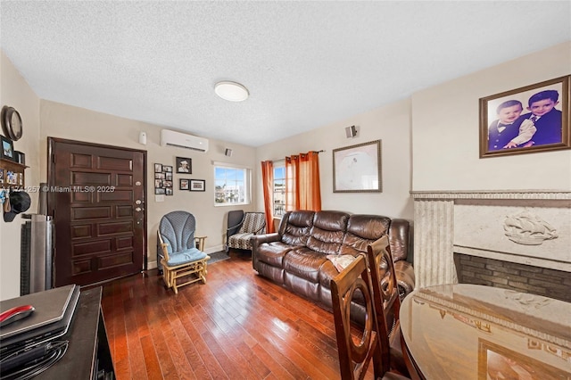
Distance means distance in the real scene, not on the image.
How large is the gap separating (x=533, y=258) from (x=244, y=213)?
4.17 m

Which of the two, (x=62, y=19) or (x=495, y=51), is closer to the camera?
(x=62, y=19)

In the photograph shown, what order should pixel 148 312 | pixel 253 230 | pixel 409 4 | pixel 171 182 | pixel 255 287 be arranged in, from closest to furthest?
pixel 409 4, pixel 148 312, pixel 255 287, pixel 171 182, pixel 253 230

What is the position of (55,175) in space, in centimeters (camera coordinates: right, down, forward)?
(-295, -19, 246)

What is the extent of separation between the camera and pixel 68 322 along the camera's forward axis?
75 centimetres

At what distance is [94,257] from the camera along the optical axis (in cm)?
270

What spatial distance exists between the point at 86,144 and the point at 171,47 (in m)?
2.20

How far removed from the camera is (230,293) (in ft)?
8.04

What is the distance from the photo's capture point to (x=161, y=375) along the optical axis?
136 cm

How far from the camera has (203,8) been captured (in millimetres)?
1247

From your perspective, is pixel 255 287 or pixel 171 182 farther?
pixel 171 182

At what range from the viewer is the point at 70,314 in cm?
79

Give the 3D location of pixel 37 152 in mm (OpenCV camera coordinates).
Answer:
(-2980, -444, 2299)

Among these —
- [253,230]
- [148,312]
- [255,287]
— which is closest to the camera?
[148,312]

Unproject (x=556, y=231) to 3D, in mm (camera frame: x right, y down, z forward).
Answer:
(2217, 340, 1569)

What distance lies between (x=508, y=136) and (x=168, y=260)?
155 inches

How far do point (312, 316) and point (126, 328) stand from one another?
1.81m

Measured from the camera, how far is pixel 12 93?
1.75 m

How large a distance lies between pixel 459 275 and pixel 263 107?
3.07 metres

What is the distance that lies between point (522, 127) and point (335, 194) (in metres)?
2.14

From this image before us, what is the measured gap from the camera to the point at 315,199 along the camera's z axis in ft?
11.5

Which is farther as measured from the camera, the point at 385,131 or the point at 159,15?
the point at 385,131

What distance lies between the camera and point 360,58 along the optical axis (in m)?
1.74
